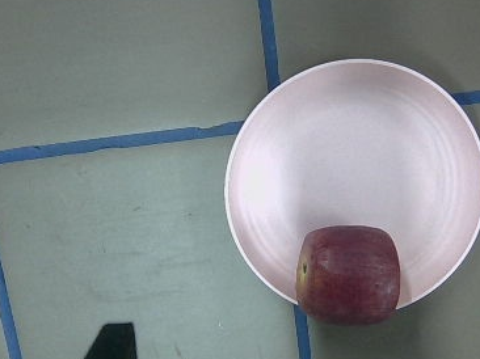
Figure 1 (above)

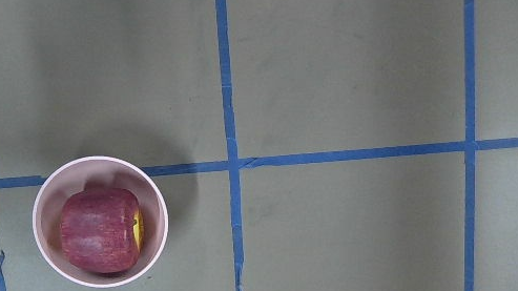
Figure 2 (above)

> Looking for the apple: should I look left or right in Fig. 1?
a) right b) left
a)
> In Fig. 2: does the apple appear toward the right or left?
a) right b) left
b)
